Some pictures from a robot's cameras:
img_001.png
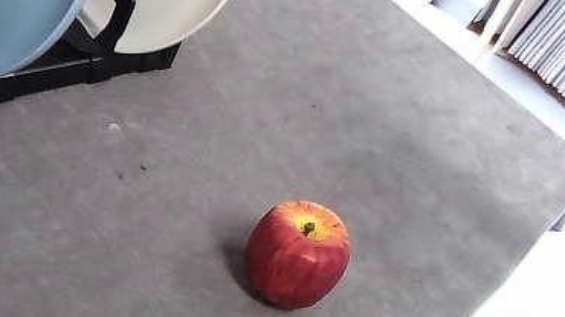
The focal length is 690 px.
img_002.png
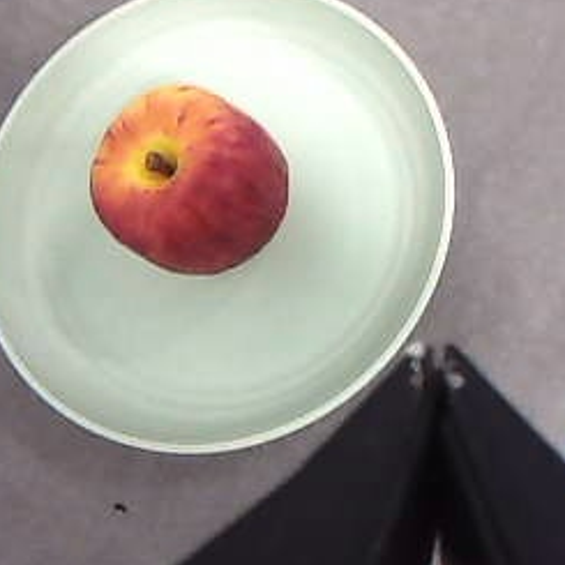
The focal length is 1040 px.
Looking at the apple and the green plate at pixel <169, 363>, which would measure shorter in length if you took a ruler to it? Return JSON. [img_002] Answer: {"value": "apple"}
